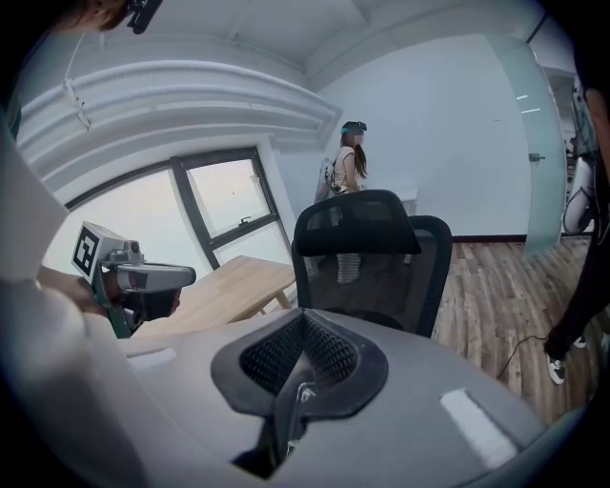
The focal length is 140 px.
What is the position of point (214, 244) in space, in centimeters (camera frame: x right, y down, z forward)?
(-87.1, 5.0, 124.0)

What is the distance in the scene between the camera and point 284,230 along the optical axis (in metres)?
1.830

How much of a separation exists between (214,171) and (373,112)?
196.3 centimetres

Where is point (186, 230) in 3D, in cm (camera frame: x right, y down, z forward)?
(-111.0, -8.4, 110.8)

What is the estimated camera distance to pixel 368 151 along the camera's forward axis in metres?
1.628

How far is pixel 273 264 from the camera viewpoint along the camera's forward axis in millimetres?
781

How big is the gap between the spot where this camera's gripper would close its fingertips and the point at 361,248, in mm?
335

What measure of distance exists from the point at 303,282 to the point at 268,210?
4.606ft

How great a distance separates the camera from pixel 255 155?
1516 millimetres

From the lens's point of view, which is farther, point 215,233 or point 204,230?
point 215,233

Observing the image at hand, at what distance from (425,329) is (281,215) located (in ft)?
5.463

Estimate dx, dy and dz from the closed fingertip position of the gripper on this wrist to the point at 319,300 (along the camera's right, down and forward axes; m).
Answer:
(0.054, 0.166, 0.381)

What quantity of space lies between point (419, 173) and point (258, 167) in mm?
1910

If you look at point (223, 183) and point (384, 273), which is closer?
point (384, 273)

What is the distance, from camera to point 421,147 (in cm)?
120.5

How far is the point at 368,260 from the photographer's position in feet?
1.304

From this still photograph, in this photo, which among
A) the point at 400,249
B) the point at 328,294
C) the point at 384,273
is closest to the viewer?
the point at 400,249

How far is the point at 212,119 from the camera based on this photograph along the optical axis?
0.923 m

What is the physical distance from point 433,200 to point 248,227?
2.190 metres

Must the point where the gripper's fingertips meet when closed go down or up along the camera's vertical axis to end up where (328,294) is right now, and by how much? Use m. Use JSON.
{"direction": "down", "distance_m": 0.134}

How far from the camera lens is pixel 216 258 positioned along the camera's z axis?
1.280m

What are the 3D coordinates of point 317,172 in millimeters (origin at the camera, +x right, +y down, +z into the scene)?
(164, -968, 1964)

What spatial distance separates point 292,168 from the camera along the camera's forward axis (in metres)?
1.599

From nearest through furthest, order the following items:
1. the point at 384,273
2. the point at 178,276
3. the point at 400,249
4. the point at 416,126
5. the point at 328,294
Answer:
the point at 178,276 < the point at 400,249 < the point at 384,273 < the point at 328,294 < the point at 416,126

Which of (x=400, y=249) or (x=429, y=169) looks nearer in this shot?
(x=400, y=249)

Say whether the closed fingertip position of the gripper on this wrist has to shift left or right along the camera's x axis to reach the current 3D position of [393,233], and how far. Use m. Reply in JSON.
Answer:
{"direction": "right", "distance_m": 0.207}

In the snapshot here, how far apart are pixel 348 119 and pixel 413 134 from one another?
0.864 m
